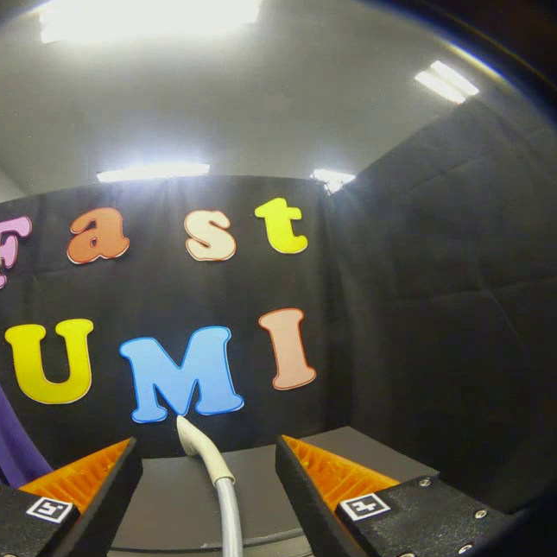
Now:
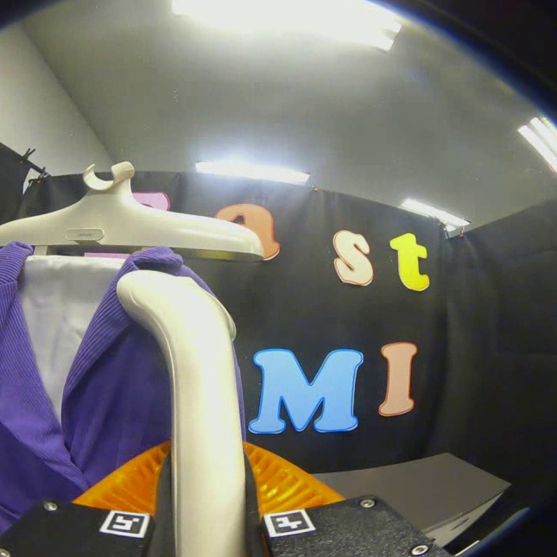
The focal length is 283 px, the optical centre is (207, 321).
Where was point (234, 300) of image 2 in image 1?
[90, 299]
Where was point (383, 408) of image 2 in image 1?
[278, 382]
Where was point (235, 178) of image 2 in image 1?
[91, 186]
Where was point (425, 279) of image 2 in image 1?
[302, 240]
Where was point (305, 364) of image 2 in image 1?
[170, 349]
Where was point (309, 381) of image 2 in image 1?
[178, 364]
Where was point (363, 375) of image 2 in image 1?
[234, 350]
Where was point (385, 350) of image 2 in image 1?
[263, 320]
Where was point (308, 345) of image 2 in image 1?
[171, 329]
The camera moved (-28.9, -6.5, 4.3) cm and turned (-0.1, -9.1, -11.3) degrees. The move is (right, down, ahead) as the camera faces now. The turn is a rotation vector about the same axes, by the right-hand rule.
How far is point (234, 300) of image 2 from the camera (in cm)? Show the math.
Same point in image 1: (90, 299)
Lens distortion: too large to triangulate
Depth ~ 84.7 cm
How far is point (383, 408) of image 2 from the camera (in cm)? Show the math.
Same point in image 1: (278, 382)
Lens distortion: too large to triangulate
Depth ~ 78.6 cm
